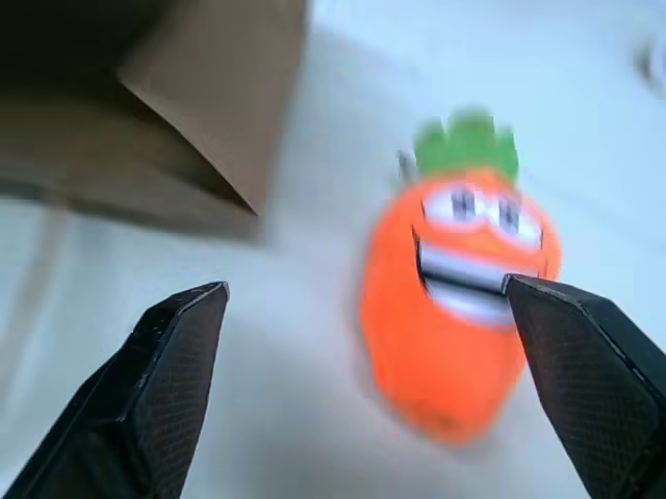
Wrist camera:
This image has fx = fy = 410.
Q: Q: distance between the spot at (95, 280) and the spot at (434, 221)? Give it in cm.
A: 11.4 cm
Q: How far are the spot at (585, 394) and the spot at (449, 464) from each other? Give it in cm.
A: 5.8 cm
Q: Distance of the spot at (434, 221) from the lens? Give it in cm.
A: 13.9 cm
